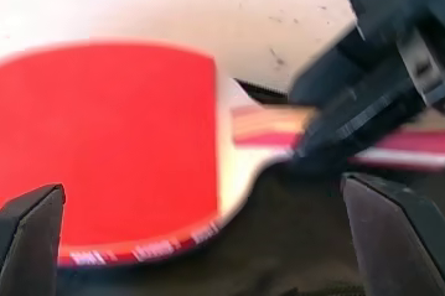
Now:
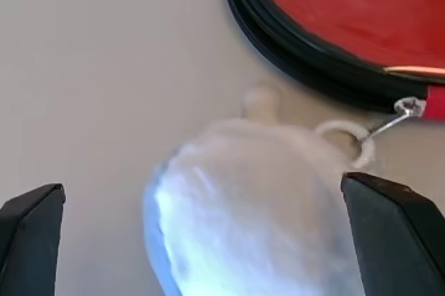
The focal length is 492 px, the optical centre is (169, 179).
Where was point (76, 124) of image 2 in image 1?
out of view
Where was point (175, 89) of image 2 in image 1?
out of view
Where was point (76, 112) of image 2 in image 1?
out of view
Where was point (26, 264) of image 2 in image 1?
on the gripper
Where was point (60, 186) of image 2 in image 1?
on the gripper
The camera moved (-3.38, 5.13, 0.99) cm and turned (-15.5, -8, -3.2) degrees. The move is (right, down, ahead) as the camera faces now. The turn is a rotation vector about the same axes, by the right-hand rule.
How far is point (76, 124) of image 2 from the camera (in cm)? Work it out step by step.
In image 1: out of view, so can't triangulate
Depth ≈ 22.7 cm
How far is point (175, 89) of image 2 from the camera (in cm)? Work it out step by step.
In image 1: out of view, so can't triangulate
Depth ≈ 23.0 cm
